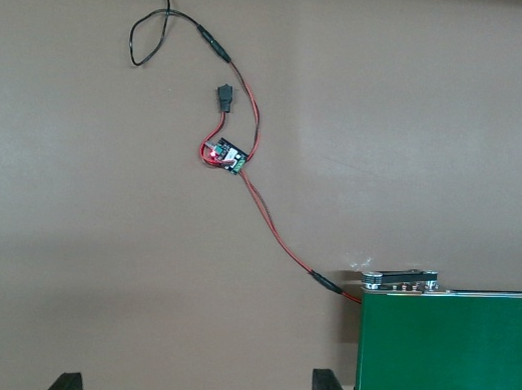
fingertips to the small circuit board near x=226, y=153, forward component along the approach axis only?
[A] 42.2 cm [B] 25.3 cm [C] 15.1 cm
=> [A] 42.2 cm
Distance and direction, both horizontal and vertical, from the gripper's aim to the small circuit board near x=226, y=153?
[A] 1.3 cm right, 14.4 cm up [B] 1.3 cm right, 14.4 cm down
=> [A] 1.3 cm right, 14.4 cm up
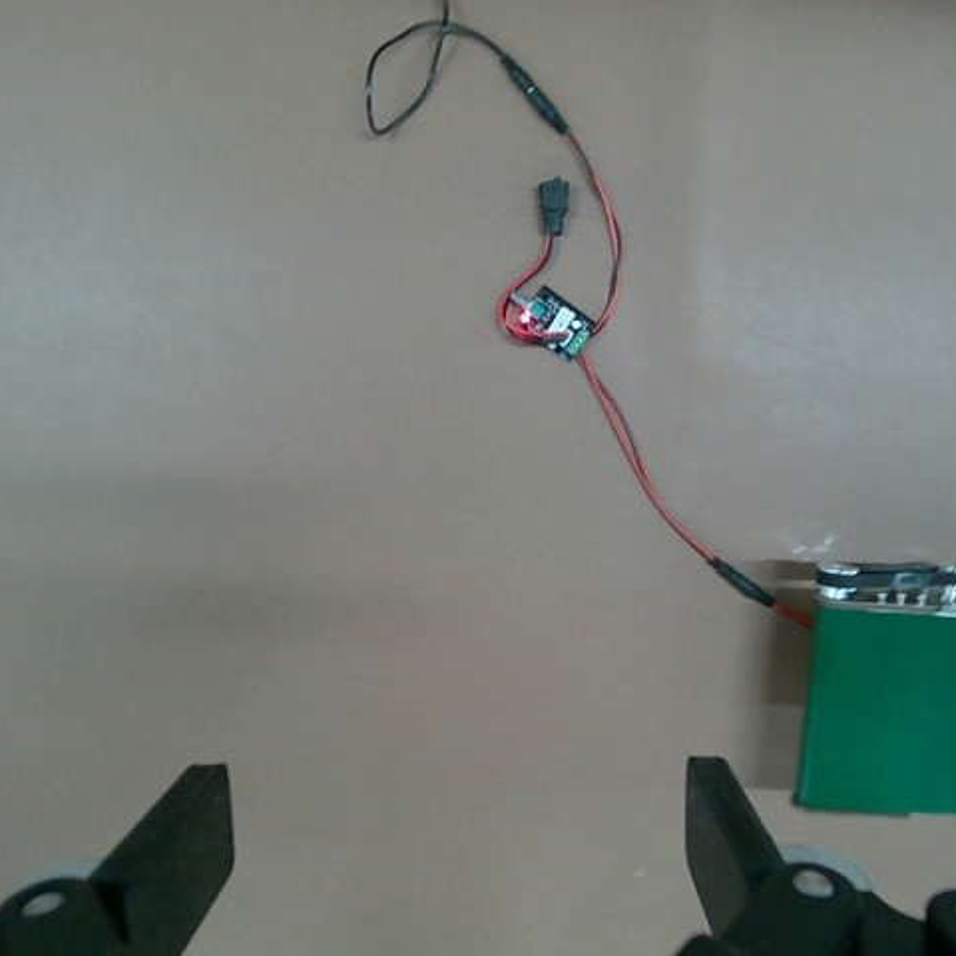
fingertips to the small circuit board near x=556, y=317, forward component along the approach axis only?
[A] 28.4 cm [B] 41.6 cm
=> [B] 41.6 cm
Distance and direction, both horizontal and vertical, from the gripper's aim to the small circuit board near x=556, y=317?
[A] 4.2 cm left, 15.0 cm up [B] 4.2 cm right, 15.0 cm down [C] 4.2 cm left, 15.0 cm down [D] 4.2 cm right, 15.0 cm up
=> [D] 4.2 cm right, 15.0 cm up
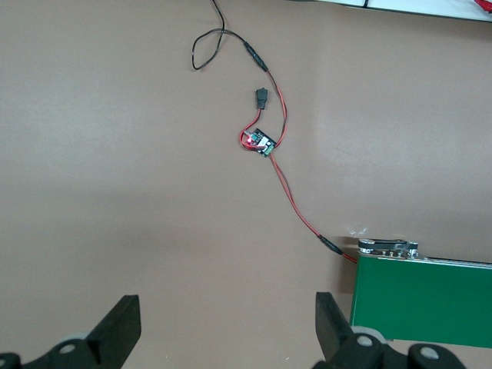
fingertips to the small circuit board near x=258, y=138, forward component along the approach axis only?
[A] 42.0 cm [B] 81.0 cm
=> [A] 42.0 cm
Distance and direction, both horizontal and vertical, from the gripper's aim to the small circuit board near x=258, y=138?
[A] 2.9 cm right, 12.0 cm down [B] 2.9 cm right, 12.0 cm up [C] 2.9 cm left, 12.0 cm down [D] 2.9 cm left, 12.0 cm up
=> [B] 2.9 cm right, 12.0 cm up
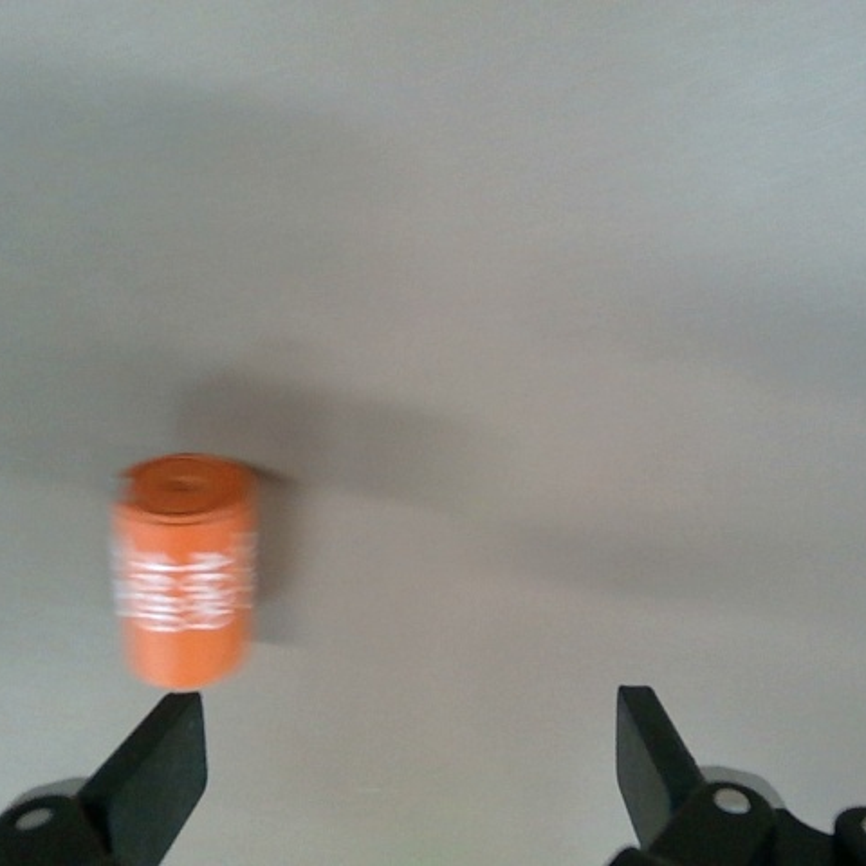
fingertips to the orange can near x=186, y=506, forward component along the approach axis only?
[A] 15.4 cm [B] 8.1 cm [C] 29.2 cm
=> [B] 8.1 cm
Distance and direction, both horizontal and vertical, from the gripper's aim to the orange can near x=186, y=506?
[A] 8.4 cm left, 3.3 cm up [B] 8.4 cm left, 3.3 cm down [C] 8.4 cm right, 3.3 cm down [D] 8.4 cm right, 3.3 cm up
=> [A] 8.4 cm left, 3.3 cm up
